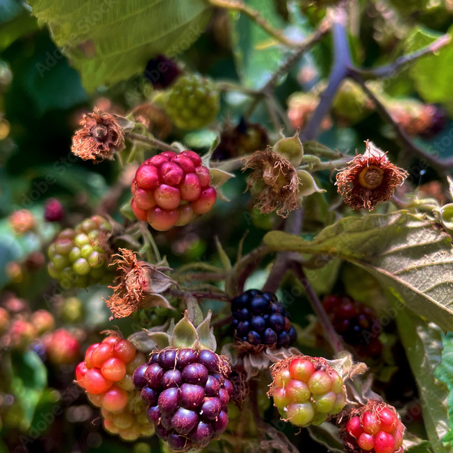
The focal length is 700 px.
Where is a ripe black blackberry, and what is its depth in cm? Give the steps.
Pixel: (185, 395)
Edges: (170, 348), (202, 447)
Span in the image = √((202 − 170)² + (447 − 348)²) = 104 px
Actual span ≈ 2.0 cm
Depth = focal length × actual span ÷ span in the image = 700 × 2.0 ÷ 104 = 13.5 cm
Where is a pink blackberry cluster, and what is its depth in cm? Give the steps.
Pixel: (171, 190)
Edges: (131, 207), (210, 173)
Span in the image = √((210 − 131)² + (207 − 173)²) = 86 px
Actual span ≈ 1.7 cm
Depth = focal length × actual span ÷ span in the image = 700 × 1.7 ÷ 86 = 13.8 cm
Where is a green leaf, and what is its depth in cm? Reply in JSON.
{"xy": [405, 267], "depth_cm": 14.9}
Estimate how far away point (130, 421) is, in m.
0.15
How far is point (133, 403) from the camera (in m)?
0.15
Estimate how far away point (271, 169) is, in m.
0.15
